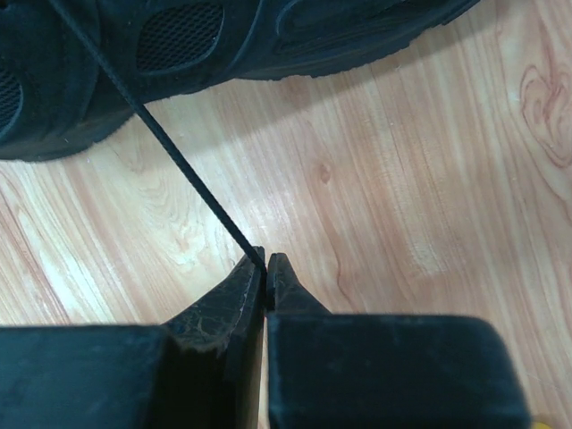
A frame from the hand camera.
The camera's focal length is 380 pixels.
### Depth check: is the spot at pixel 511,344 in front of the spot at pixel 21,280 from the camera's point of view? (yes/no)
yes

### how far is it the spot at pixel 542,152 to the spot at pixel 21,280
[inches] Tell me briefly.
Straight line: 12.1 in.

### Between the spot at pixel 500,92 and the spot at pixel 133,231, how far is it, in inches? Tell me briefly.
I get 7.9 in.

### Work out how far the spot at pixel 533,269 is from the spot at pixel 362,113. [inches] Tell me briefly.
Looks like 4.3 in.

### How do the spot at pixel 500,92 and the spot at pixel 133,231 compare, which is closer to the camera? Tell me briefly.
The spot at pixel 500,92 is closer to the camera.

### Depth to the spot at pixel 362,113, please. [inches] Tell me briefly.
About 7.0 in.

### the camera and the spot at pixel 533,269 less than 5 in apart? (yes/no)
no

